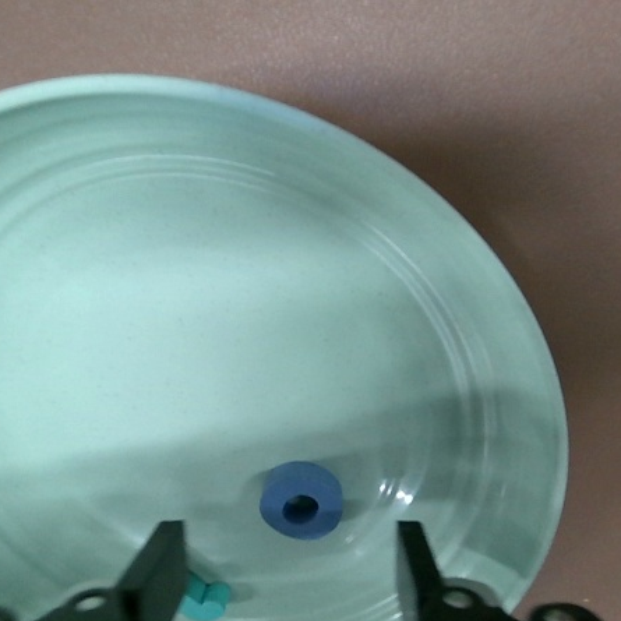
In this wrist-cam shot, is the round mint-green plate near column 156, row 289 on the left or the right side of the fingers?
Left
